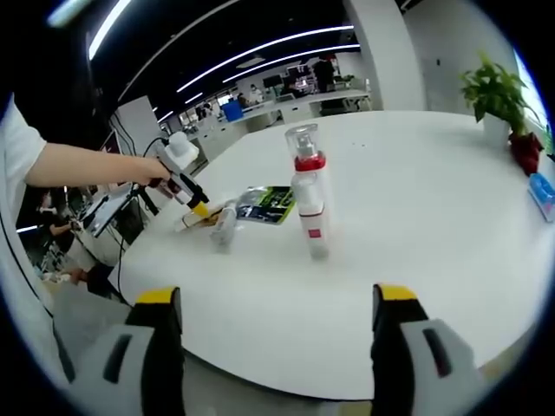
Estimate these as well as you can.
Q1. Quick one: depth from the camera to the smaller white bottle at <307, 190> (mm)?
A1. around 193 millimetres

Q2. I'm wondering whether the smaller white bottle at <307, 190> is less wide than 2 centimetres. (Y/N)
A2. N

